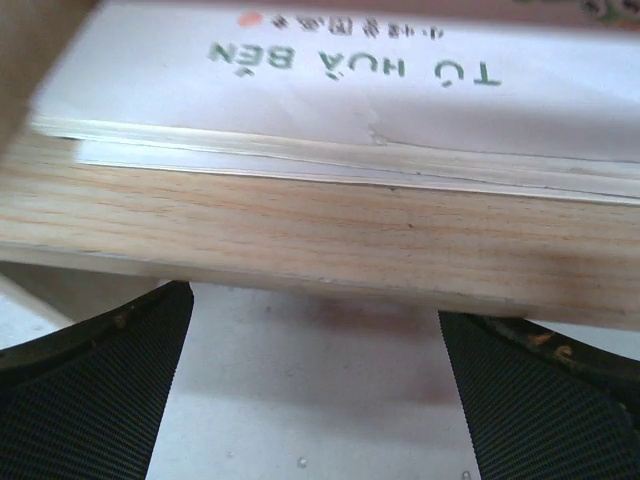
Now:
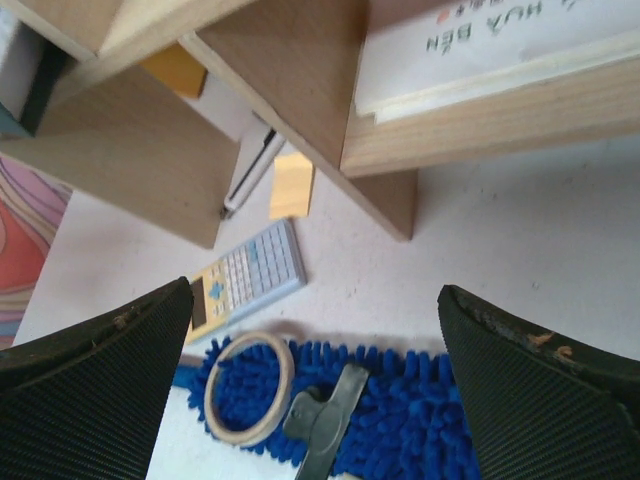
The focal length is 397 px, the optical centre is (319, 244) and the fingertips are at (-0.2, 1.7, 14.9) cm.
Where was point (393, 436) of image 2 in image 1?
out of view
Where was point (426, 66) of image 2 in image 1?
[203, 88]
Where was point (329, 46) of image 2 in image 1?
out of view
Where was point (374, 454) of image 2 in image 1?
out of view
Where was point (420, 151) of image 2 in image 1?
[153, 249]
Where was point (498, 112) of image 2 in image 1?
[313, 218]
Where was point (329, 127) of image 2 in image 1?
out of view
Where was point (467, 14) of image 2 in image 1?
[291, 32]
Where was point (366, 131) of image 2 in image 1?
[49, 170]
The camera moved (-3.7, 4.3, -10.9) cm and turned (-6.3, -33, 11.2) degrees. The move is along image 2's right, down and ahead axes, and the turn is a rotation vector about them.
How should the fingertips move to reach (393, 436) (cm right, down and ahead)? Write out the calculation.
Same point in image 1: out of view, so can't triangulate
Depth ≈ 25.6 cm
Right of the camera = (x − centre x) × depth ÷ focal length = (393 − 319) × 25.6 ÷ 397 = 4.8 cm
Down from the camera = (y − centre y) × depth ÷ focal length = (436 − 244) × 25.6 ÷ 397 = 12.4 cm
From the fingertips = (right, down, depth) − fingertips = (4.8, 12.4, 25.6) − (-0.2, 1.7, 14.9) = (5.0, 10.7, 10.7) cm
If I closed now, would that point be between the fingertips? no
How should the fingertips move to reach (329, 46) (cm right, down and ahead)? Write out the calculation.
Same point in image 1: out of view, so can't triangulate
Depth ≈ 23.8 cm
Right of the camera = (x − centre x) × depth ÷ focal length = (329 − 319) × 23.8 ÷ 397 = 0.6 cm
Down from the camera = (y − centre y) × depth ÷ focal length = (46 − 244) × 23.8 ÷ 397 = -11.9 cm
From the fingertips = (right, down, depth) − fingertips = (0.6, -11.9, 23.8) − (-0.2, 1.7, 14.9) = (0.8, -13.6, 8.9) cm
If I closed now, would that point be between the fingertips? no
